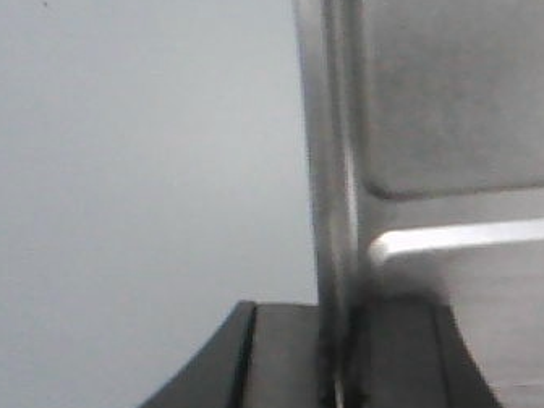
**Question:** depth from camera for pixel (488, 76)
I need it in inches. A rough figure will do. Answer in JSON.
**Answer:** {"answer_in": 4}

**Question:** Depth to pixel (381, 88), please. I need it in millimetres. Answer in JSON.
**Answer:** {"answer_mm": 112}

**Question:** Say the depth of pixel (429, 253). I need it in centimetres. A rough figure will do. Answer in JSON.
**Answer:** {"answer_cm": 12}

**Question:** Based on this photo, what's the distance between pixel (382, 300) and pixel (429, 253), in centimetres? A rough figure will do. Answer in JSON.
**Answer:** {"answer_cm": 1}

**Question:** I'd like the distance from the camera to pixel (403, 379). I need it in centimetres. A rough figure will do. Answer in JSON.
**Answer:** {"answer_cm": 9}

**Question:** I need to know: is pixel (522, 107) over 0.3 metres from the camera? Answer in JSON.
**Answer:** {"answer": false}

